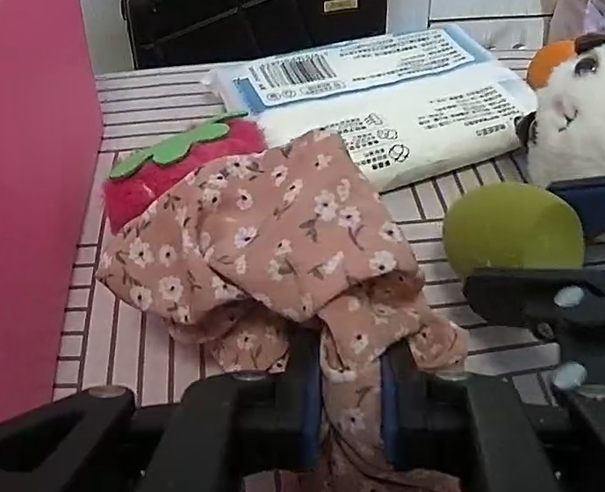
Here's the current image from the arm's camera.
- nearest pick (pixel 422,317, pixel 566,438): pixel 566,438
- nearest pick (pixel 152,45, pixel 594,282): pixel 594,282
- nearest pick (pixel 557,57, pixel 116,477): pixel 116,477
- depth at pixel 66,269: 0.218 m
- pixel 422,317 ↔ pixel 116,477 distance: 0.075 m
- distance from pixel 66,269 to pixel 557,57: 0.225 m
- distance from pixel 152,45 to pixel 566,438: 0.779 m
